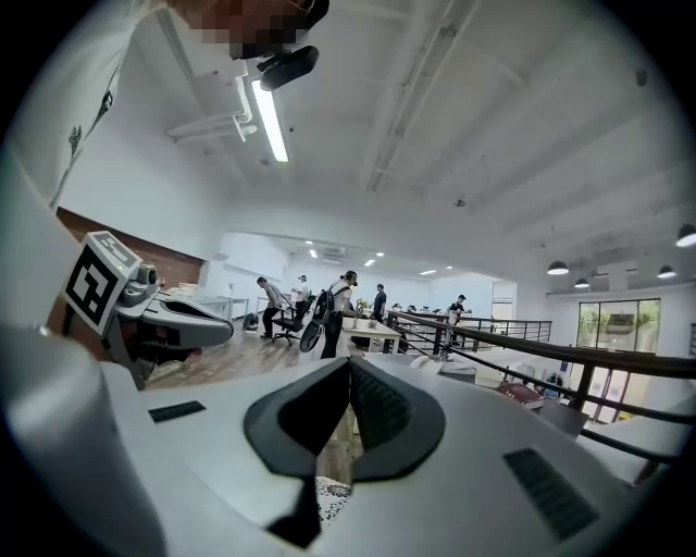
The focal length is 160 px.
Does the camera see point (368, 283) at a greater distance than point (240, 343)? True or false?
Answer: True.
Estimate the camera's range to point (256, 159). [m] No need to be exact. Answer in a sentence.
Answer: The camera depth at point (256, 159) is 2.4 metres.
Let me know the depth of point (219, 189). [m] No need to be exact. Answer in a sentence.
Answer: The camera is separated from point (219, 189) by 2.5 metres.
